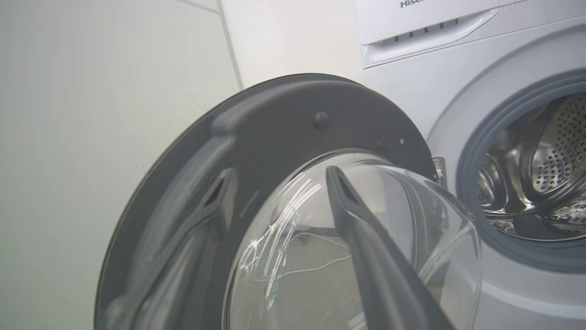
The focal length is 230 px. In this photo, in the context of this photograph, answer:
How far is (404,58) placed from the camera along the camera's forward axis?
372 millimetres

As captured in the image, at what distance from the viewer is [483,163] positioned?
37.7 centimetres

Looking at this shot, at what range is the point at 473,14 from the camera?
32.4 cm

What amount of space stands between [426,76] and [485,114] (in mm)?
116

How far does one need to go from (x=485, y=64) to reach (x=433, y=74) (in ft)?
0.23

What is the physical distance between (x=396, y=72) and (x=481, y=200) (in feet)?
0.91

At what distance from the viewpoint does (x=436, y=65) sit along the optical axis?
0.35 metres

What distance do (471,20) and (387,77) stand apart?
0.14 meters

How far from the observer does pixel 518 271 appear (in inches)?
15.30

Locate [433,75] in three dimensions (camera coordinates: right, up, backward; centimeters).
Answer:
(23.3, 13.7, -36.0)

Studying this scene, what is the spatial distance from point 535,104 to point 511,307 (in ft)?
1.22

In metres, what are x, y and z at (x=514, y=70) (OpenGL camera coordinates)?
(0.335, 0.134, -0.319)

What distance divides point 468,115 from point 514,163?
112 millimetres

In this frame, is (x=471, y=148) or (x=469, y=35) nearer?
(x=469, y=35)

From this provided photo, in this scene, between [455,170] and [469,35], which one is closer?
[469,35]

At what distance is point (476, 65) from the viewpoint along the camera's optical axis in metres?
0.33

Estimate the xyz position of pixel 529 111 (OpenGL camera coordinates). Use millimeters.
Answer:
(373, 75, -331)

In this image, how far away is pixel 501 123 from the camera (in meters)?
0.35

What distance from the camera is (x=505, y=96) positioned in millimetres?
339

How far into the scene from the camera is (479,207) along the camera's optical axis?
39.7 centimetres
